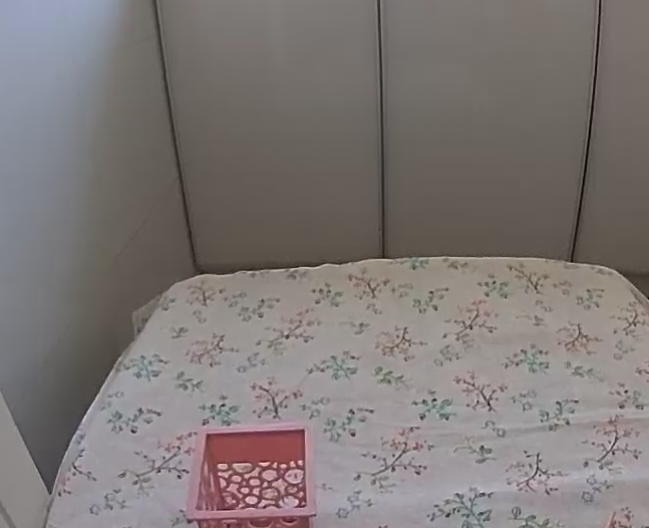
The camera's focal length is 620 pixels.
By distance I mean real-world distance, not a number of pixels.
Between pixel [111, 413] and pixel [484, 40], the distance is 895 mm.
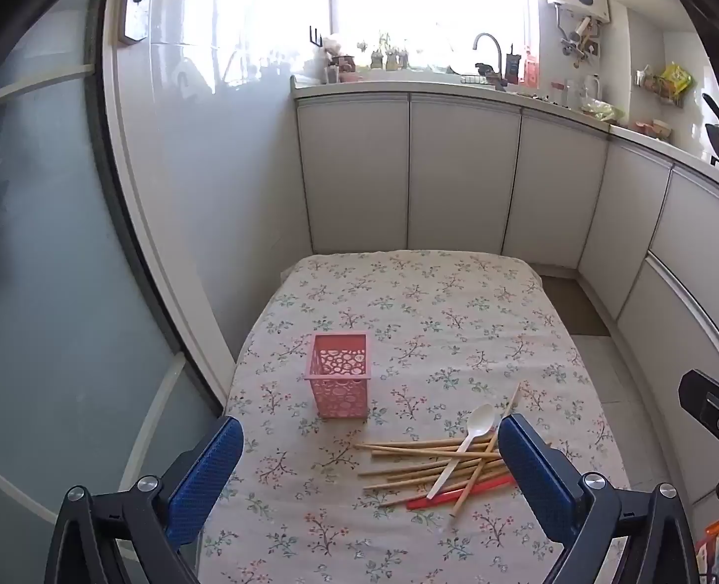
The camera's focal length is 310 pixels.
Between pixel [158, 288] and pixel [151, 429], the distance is 156 mm.
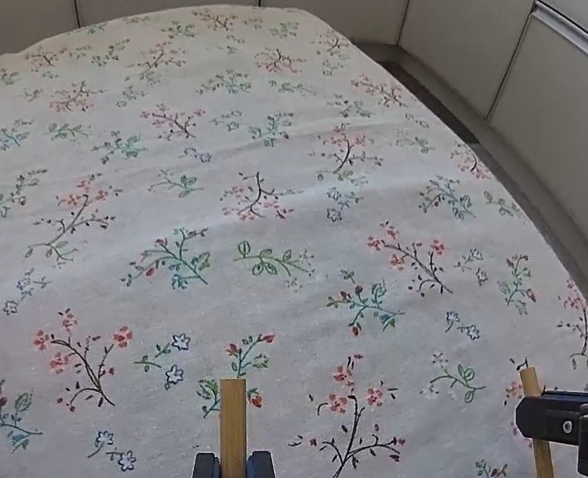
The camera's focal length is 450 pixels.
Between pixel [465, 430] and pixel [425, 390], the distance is 31 mm.
